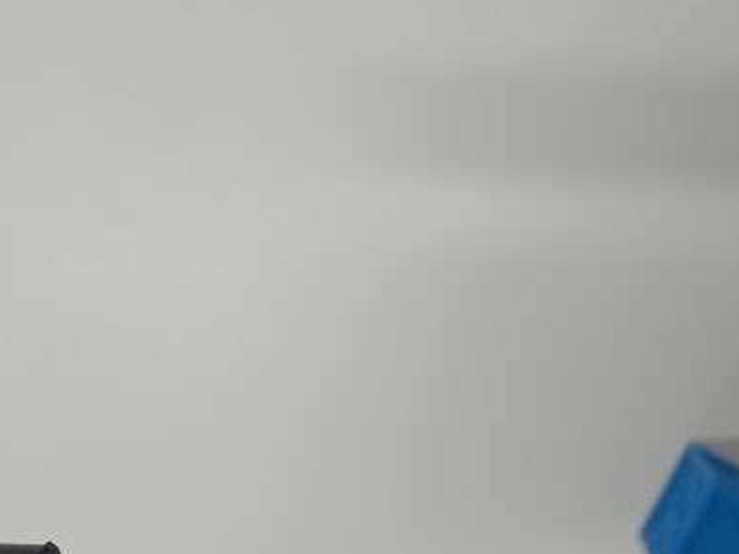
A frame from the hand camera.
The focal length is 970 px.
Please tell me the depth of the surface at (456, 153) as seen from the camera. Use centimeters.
Looks like 46.0 cm.
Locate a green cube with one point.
There isn't a green cube in this view.
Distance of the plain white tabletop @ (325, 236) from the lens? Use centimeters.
Looks like 47.1 cm.
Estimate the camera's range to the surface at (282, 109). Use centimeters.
It's about 46.7 cm away.
